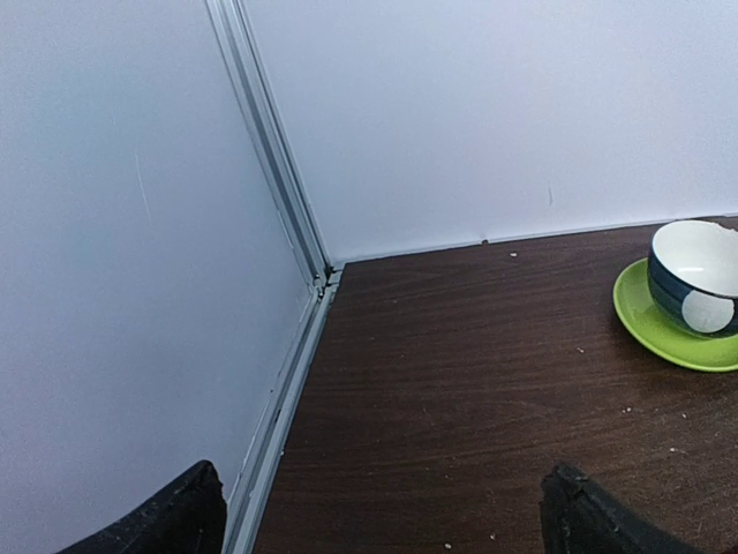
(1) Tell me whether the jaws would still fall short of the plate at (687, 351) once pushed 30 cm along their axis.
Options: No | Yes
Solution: No
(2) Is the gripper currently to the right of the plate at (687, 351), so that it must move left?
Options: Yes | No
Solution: No
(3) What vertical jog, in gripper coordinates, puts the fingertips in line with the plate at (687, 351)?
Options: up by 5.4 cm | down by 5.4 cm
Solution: down by 5.4 cm
